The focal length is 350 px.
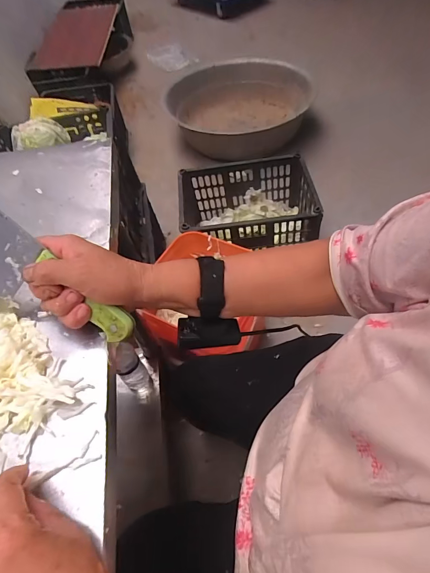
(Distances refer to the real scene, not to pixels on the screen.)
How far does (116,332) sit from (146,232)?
0.852 m

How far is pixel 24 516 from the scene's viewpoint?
220 mm

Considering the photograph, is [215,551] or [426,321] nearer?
[426,321]

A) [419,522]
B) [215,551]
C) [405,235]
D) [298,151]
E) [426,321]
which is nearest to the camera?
[419,522]

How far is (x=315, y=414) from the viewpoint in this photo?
33.0 cm

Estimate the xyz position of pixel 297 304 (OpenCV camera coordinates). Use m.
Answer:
(0.092, 0.019, 0.375)

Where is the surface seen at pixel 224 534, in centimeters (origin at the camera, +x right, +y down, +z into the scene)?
(1.7, 38.9, 54.9)

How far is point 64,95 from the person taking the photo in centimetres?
189.7

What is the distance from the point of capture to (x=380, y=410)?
23.2cm

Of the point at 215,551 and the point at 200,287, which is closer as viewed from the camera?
the point at 200,287

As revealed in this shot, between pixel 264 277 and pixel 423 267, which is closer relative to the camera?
pixel 423 267

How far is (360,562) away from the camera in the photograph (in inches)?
8.05

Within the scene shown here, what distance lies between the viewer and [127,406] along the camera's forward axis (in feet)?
3.022

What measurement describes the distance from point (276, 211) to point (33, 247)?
1.202m

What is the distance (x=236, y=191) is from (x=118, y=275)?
3.796ft

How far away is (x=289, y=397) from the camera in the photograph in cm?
44.4

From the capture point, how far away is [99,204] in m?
0.481

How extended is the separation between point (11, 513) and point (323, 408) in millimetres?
236

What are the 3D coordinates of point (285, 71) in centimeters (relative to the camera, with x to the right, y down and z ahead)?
(44.6, -134.1, 210.0)

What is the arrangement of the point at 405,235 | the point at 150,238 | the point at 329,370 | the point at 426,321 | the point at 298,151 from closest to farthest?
1. the point at 426,321
2. the point at 405,235
3. the point at 329,370
4. the point at 150,238
5. the point at 298,151

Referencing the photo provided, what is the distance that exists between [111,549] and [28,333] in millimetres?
205

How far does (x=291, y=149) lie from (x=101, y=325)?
1.792m

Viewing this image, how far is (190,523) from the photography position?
1.862ft
